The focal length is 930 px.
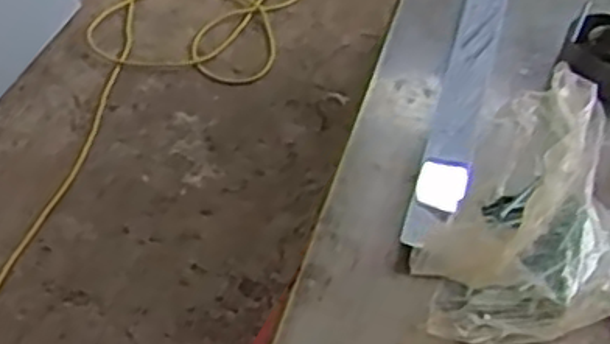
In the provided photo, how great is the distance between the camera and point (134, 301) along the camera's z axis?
136.0 cm

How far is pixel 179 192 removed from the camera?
1545 millimetres

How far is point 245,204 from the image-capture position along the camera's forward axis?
5.078 feet

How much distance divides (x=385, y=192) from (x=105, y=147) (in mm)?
1179

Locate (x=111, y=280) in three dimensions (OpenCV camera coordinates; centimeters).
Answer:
(-28.7, 16.1, 138.1)

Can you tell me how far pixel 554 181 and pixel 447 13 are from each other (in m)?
0.230

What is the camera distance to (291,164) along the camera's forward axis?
1.632m

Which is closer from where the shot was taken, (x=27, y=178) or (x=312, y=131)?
(x=27, y=178)

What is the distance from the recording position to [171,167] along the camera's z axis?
5.189 ft

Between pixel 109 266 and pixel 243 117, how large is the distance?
0.414 metres

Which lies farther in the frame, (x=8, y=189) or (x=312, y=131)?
(x=312, y=131)

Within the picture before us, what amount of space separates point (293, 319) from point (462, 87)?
21.3 cm

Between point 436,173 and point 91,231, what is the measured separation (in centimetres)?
105.4

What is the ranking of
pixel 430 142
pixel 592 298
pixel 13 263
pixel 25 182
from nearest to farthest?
1. pixel 592 298
2. pixel 430 142
3. pixel 13 263
4. pixel 25 182

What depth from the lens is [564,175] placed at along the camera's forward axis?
436mm

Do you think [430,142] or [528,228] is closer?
[528,228]

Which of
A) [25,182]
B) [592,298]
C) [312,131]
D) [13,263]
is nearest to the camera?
[592,298]

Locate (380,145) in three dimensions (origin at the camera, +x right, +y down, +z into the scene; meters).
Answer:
(0.043, -0.015, 0.540)

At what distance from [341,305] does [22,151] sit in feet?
4.126

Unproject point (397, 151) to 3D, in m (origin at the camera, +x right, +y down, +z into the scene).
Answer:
(0.052, -0.011, 0.526)

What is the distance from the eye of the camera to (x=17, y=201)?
1.500 meters

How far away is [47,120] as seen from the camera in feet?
5.349

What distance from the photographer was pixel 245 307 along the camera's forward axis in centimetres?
139.9
